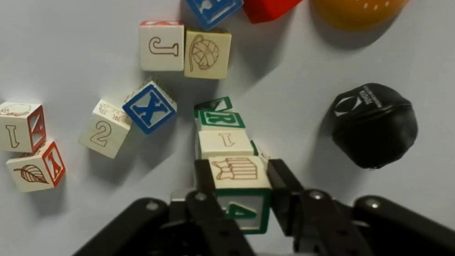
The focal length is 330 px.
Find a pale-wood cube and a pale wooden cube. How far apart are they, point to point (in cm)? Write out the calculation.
Pale-wood cube: at (207, 45), depth ≈ 22.0 cm
Pale wooden cube: at (36, 169), depth ≈ 26.1 cm
Difference in the image plane ≈ 15.7 cm
Depth difference = 26.1 - 22.0 = 4.1 cm
Total distance = √(difference in the image plane² + depth difference²) = √(15.7² + 4.1²) = 16.2 cm
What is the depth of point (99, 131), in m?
0.248
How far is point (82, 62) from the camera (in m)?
0.256
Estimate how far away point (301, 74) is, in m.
0.260
